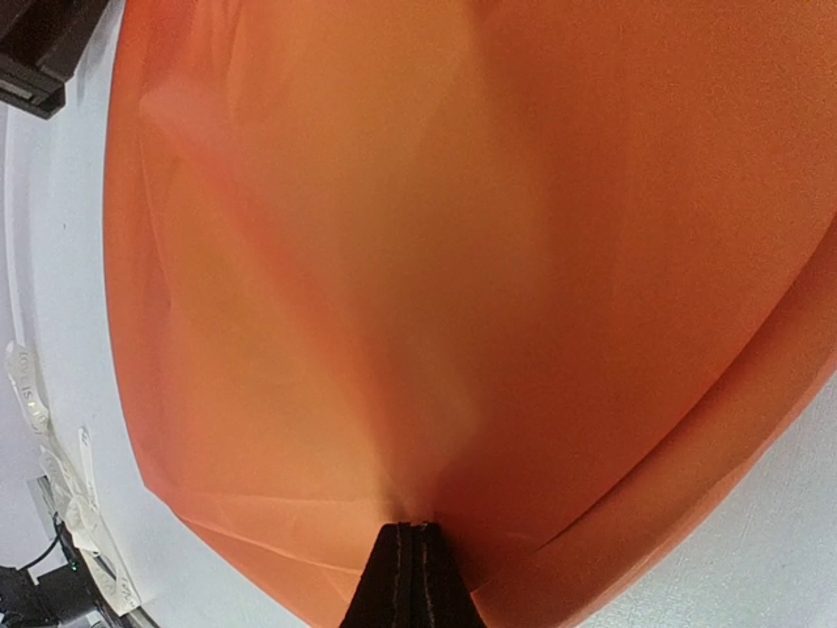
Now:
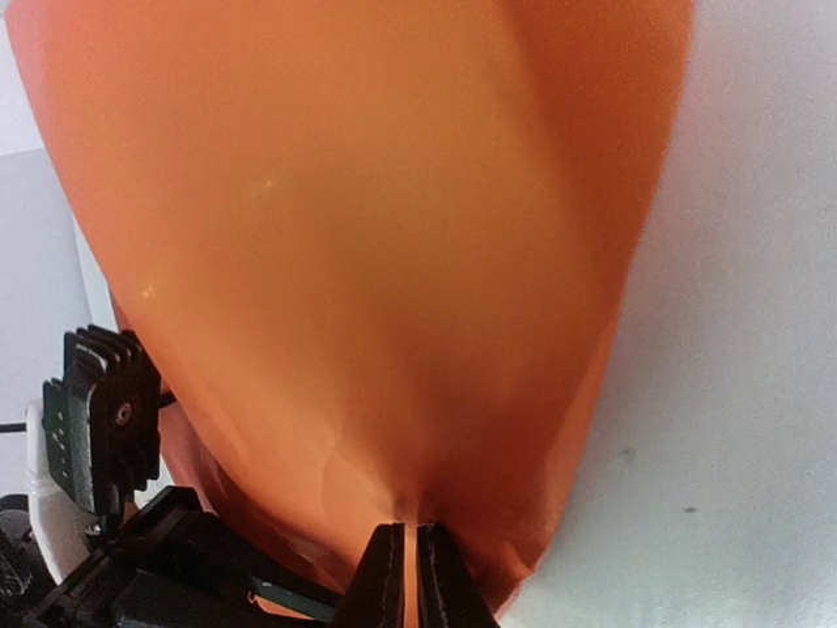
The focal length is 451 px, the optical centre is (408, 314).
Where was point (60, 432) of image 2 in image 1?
moved
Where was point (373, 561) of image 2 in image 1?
on the gripper
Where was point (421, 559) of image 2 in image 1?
on the gripper
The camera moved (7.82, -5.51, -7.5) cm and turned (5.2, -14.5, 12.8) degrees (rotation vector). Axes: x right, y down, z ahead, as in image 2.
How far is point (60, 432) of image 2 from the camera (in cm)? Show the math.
In image 1: it moved, so can't triangulate
Estimated depth ~ 10.2 cm
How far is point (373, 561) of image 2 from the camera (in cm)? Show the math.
In image 1: it moves with the camera, so can't triangulate
Estimated depth ~ 7.3 cm
